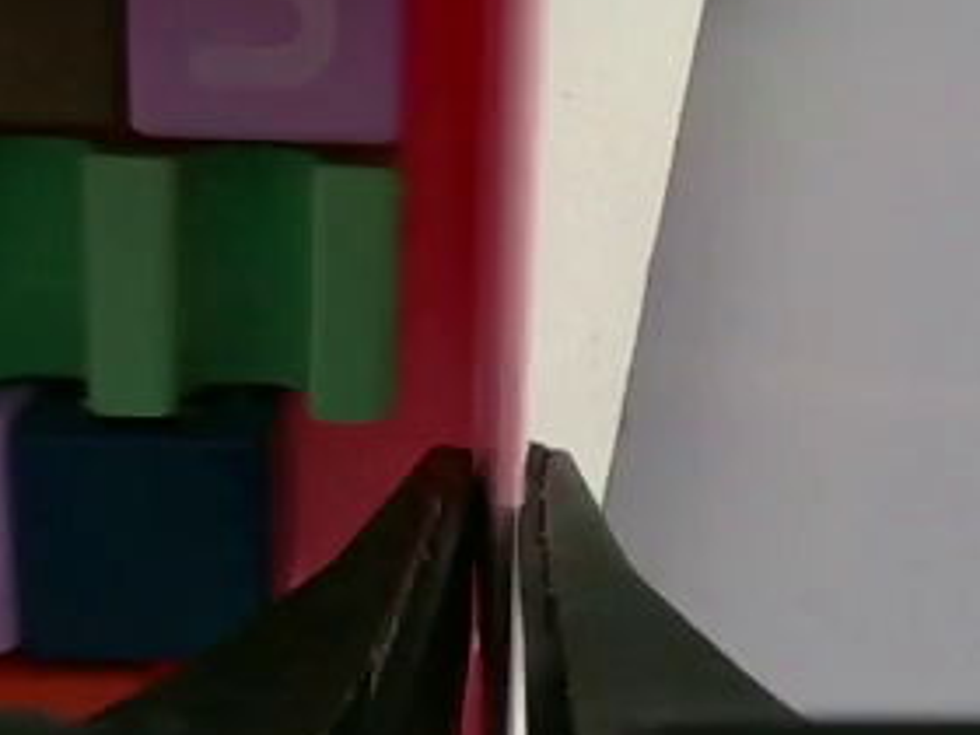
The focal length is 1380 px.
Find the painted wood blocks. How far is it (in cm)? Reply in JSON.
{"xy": [134, 414], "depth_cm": 15.1}
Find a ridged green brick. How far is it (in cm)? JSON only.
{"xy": [131, 278], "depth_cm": 14.7}
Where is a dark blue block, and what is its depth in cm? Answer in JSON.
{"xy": [141, 523], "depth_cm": 15.3}
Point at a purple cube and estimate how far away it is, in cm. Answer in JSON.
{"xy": [271, 1], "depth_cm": 13.9}
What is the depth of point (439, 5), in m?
0.145
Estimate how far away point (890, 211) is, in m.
0.552
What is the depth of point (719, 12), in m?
0.626
